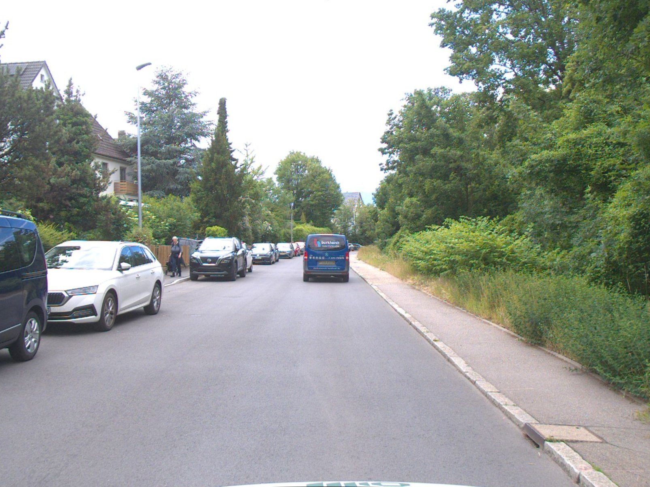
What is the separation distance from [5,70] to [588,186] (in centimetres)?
1407

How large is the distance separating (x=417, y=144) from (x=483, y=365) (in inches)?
1187

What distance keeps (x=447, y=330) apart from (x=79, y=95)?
1960 cm

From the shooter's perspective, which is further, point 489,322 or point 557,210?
point 557,210

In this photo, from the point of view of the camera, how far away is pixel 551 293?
9.76 m

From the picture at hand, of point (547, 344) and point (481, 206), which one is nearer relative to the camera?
point (547, 344)

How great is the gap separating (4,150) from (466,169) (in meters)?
25.0

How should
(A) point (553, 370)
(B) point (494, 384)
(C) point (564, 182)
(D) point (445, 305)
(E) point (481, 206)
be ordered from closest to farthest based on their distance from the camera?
(B) point (494, 384)
(A) point (553, 370)
(D) point (445, 305)
(C) point (564, 182)
(E) point (481, 206)

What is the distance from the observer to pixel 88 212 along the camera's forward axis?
2565 centimetres

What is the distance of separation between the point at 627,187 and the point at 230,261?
57.8 ft

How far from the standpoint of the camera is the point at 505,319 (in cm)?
1170

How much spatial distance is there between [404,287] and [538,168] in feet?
22.3

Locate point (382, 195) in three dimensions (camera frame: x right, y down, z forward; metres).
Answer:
(6.10, -4.86, 69.95)

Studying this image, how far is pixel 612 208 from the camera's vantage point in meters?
13.9

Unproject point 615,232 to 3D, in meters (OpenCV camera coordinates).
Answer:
(5.83, -0.21, 13.18)

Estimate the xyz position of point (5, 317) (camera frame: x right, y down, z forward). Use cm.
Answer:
(-366, 81, 750)

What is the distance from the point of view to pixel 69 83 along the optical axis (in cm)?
2582

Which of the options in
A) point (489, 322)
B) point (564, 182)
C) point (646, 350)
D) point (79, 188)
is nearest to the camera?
point (646, 350)

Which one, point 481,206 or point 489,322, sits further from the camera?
point 481,206

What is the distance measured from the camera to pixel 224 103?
68.5 meters

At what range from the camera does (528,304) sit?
9469 millimetres

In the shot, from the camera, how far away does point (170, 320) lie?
12.9 meters

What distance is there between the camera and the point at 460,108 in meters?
37.4
